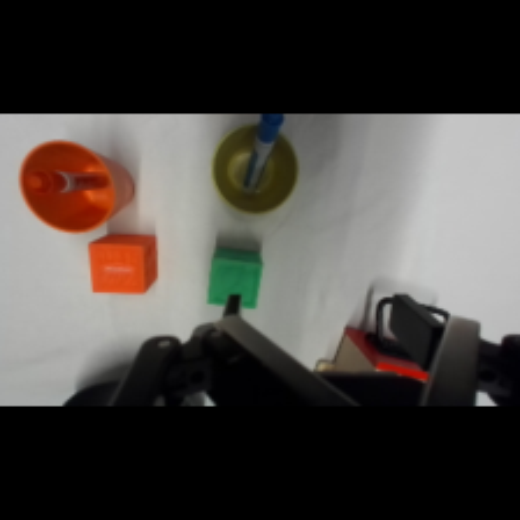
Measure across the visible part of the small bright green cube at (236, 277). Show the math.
Real span ≈ 5.4 cm
Endpoints: (209, 274), (258, 280)
Span in pixels = √((258 − 209)² + (280 − 274)²) = 49 px
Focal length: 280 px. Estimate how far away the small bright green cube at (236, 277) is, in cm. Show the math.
Distance = focal length × real span ÷ span in pixels = 280 × 5.4 ÷ 49 = 30.9 cm
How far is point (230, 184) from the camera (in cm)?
33.0
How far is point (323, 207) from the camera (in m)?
0.35
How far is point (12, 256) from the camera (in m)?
0.34
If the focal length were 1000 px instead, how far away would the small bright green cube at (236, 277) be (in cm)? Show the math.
Distance = focal length × real span ÷ span in pixels = 1000 × 5.4 ÷ 49 = 110.2 cm
